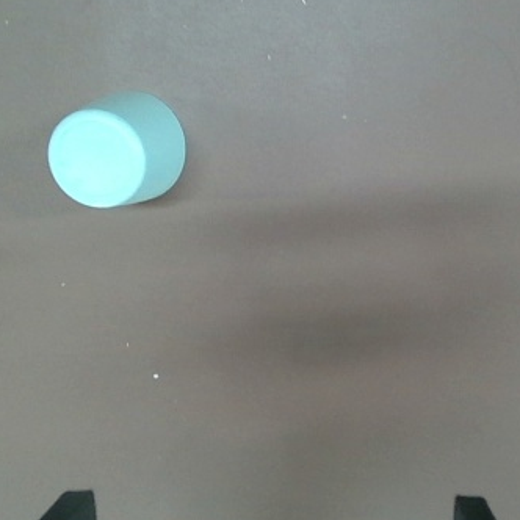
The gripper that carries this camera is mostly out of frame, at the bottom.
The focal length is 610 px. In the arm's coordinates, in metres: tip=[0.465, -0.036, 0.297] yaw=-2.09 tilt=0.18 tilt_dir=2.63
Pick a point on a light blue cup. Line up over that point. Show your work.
Light blue cup: pixel (116, 152)
Going straight down, the gripper lands at: (300, 250)
Offset right in the image ≈ -0.102 m
Offset up in the image ≈ 0.080 m
Image right, in the arm's axes = (cos(yaw), sin(yaw)) = (cos(-2.09), sin(-2.09)) = (-0.496, -0.868)
Image up, in the arm's axes = (-sin(yaw), cos(yaw)) = (0.868, -0.496)
Move = offset right × image right + offset up × image up = -0.102 × (-0.496, -0.868) + 0.080 × (0.868, -0.496) = (0.120, 0.049) m
Goal = tip + move = (0.465, -0.036) + (0.120, 0.049) = (0.585, 0.013) m
Distance to move = √(0.120² + 0.049²) = 0.130 m
Already lined up (within 0.02 m)? 0.130 ≥ 0.02, so no
